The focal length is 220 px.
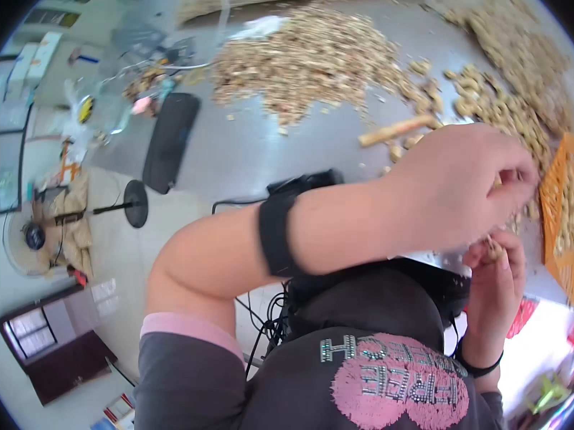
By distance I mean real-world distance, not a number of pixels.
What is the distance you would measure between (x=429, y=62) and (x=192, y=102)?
34.0 cm

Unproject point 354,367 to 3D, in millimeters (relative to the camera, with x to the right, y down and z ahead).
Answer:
(60, 136, 156)

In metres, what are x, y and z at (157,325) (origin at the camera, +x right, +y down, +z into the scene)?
(-0.100, 0.083, 0.132)

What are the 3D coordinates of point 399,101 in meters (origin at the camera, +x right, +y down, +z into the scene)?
(0.128, -0.134, 0.208)

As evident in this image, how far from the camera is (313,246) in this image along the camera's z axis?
0.415 feet

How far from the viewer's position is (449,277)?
304mm

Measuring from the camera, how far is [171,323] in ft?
0.428

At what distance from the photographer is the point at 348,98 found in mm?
222

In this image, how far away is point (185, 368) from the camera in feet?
0.386

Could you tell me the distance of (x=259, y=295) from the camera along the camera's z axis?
1046 millimetres

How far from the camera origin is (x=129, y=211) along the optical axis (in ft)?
4.364

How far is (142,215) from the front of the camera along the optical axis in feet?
4.261

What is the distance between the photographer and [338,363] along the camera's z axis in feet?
0.542
